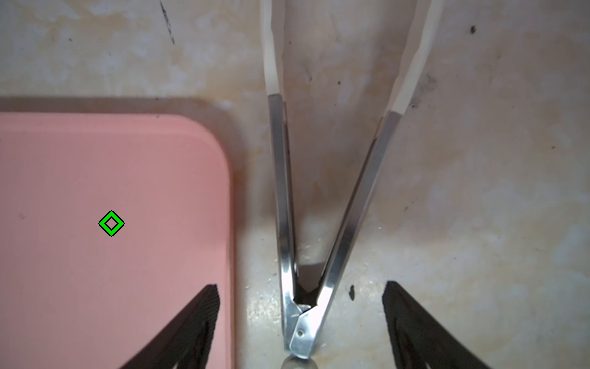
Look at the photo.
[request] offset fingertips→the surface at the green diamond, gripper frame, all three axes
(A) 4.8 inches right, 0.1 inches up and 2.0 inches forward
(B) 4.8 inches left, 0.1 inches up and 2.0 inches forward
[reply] (B)
